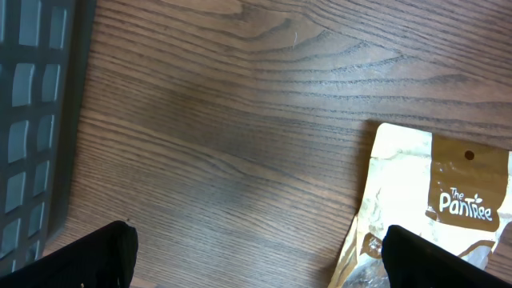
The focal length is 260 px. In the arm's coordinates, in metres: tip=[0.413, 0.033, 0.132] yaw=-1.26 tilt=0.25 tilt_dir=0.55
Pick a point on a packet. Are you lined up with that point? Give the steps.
Packet: pixel (438, 189)
Spot straight below the gripper: (265, 149)
Offset right in the picture ~ 0.134 m
Offset up in the picture ~ -0.020 m
Picture right, in the arm's axes = (cos(yaw), sin(yaw)) = (cos(-1.26), sin(-1.26)) = (0.306, -0.952)
Picture up, in the arm's axes = (-sin(yaw), cos(yaw)) = (0.952, 0.306)
Move = offset right * picture right + offset up * picture up = 0.134 * (0.306, -0.952) + (-0.020) * (0.952, 0.306) = (0.022, -0.134) m
Target = tip + move = (0.413, 0.033) + (0.022, -0.134) = (0.435, -0.101) m
Distance to move = sqrt(0.022**2 + (-0.134)**2) = 0.136 m
Lined up (within 0.02 m)? 0.136 >= 0.02, so no
